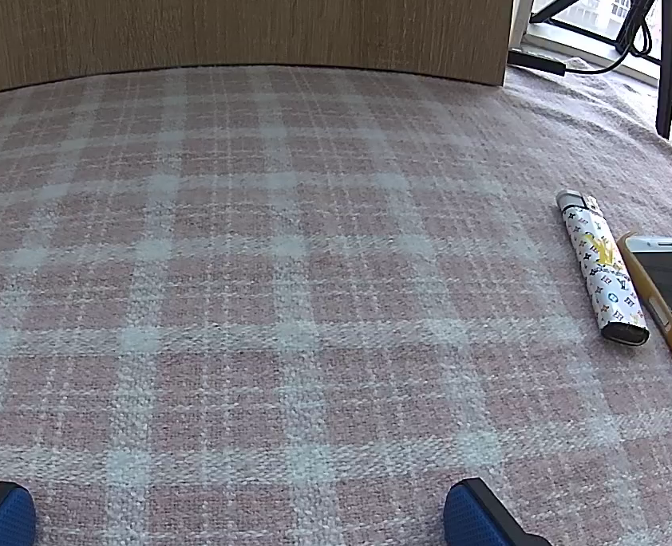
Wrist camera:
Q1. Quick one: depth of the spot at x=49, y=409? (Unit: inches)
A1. 4.4

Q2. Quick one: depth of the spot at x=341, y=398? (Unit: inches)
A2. 5.1

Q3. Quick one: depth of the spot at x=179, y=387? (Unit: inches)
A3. 4.9

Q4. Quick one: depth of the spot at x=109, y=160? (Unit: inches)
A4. 7.7

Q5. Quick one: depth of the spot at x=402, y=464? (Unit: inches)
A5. 4.7

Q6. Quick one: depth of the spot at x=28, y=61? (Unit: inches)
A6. 9.6

